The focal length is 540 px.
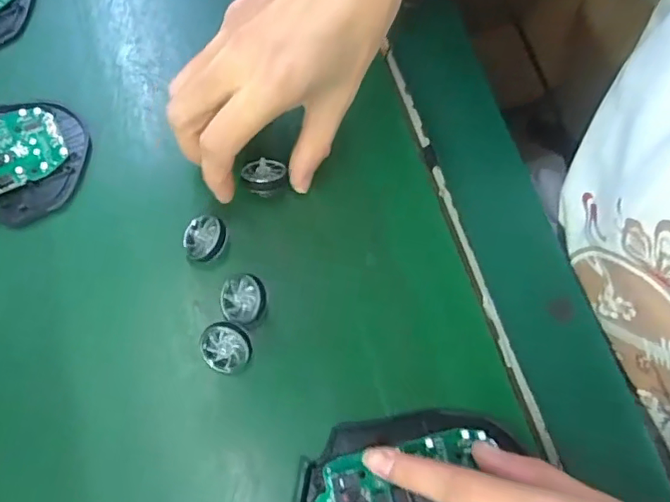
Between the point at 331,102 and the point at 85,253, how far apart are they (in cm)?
15.5

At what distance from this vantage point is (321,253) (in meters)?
0.324

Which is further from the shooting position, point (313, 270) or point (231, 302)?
point (313, 270)

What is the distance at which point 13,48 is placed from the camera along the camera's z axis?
30.7cm

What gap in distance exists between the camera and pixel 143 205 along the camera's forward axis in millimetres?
297

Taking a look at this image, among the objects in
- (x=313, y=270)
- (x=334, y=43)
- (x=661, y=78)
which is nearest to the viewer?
(x=334, y=43)

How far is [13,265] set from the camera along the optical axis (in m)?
0.266

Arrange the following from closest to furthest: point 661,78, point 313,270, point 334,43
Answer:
point 334,43, point 661,78, point 313,270

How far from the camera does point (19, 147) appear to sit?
279mm

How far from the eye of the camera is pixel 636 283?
288 millimetres

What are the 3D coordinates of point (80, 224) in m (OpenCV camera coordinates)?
(-0.143, -0.015, 0.282)

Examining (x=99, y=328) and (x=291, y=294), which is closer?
(x=99, y=328)

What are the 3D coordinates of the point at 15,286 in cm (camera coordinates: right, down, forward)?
(-17.0, 1.9, 26.4)

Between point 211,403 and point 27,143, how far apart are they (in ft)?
0.585

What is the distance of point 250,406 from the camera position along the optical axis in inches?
11.15

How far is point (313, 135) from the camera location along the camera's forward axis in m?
0.277

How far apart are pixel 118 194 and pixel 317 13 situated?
0.485 feet

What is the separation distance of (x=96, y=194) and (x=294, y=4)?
14.9 centimetres

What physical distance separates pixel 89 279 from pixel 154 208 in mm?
54

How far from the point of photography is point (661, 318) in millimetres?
282

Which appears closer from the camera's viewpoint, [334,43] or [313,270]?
[334,43]

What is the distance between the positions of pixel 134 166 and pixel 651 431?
0.326 m

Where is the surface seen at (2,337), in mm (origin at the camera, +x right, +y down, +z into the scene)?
(-173, 45, 255)
